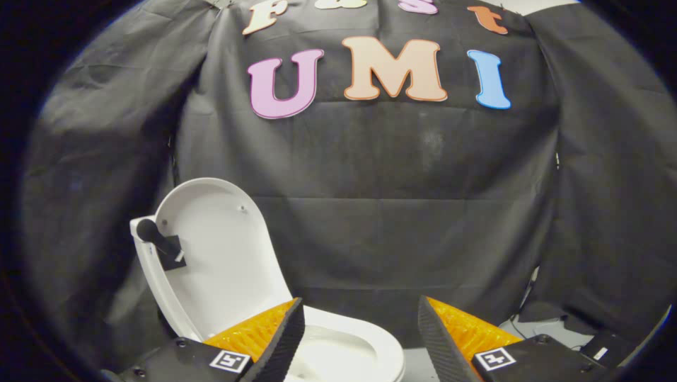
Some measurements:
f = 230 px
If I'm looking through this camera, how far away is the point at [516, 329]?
Approx. 62.4cm
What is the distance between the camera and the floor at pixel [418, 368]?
Approx. 56.2cm
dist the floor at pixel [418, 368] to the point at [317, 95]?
Approx. 117.0cm
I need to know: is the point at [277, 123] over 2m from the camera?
No
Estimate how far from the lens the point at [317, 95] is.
Approx. 73.1cm
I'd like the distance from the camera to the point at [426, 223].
Approx. 76.0cm
